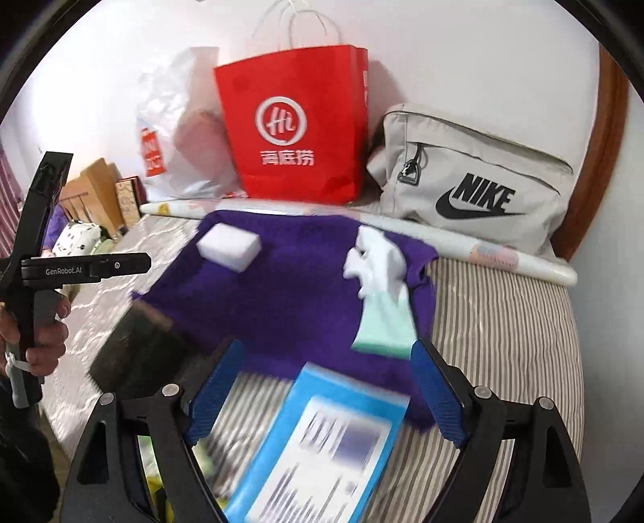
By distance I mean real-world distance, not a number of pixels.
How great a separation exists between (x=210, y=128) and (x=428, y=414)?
54.0cm

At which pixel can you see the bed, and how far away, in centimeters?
[503, 322], 26.0 centimeters

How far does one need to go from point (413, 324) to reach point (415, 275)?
0.060 meters

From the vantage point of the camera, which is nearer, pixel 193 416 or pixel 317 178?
pixel 193 416

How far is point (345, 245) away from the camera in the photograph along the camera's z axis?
0.331m

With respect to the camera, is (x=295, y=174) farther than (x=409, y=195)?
Yes

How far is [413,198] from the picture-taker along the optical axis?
0.332 m

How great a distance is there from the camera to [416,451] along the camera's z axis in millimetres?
179

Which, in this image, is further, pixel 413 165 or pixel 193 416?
pixel 413 165

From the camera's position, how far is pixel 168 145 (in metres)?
0.334

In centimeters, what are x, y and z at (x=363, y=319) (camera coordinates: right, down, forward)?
(3.8, 4.8, 25.8)

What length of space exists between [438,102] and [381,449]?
49.3cm

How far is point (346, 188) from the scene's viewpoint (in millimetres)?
397

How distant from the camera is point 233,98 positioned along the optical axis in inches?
12.18

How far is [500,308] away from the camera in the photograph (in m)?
0.274

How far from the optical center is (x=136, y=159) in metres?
0.589

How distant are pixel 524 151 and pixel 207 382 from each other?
432 mm

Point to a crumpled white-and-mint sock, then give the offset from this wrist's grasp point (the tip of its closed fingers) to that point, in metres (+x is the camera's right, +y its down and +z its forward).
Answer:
(381, 302), offset (0.052, -0.009, 0.110)

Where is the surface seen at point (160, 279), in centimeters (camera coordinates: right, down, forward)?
(-22.9, 0.8, 28.7)
